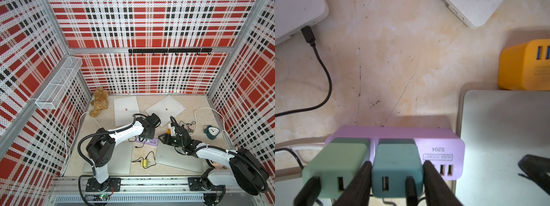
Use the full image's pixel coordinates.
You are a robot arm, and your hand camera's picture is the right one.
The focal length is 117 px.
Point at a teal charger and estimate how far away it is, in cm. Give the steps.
Pixel: (396, 164)
Edge pixels: (372, 168), (423, 168)
Size in the image = 423 - 372 = 51 px
Actual size ≈ 3.7 cm
Distance = focal length * actual size / size in the image = 117 * 3.7 / 51 = 8.5 cm
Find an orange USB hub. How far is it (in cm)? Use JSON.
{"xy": [530, 65], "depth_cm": 12.0}
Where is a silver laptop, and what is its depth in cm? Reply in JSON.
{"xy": [507, 133], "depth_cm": 14.7}
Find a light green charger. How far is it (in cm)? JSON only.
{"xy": [336, 160], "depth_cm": 9.2}
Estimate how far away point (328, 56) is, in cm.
14.6
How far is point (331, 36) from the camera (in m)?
0.14
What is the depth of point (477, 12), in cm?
12.8
